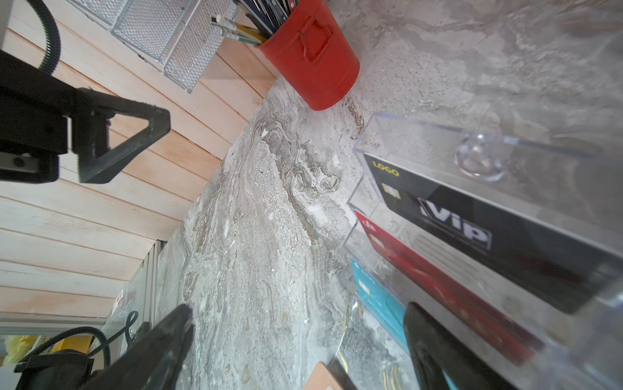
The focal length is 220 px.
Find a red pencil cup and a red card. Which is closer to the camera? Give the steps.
Red pencil cup: pixel (308, 49), depth ≈ 25.6 cm
Red card: pixel (516, 343), depth ≈ 11.9 cm
Compare the depths: 11.9 < 25.6
Answer: red card
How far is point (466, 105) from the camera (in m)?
0.185
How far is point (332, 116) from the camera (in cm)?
30.1
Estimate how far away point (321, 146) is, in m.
0.293
